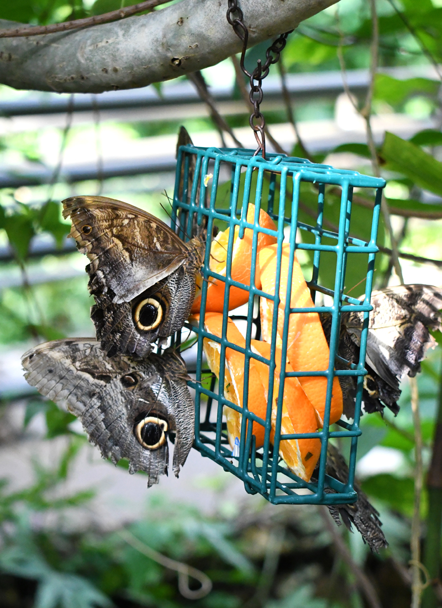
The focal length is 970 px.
Judging from the image, the orange fruit wedge at x=299, y=330 is about 0.068 meters long.
End to end, the gray owl butterfly at x=119, y=400 spans about 0.075 meters.
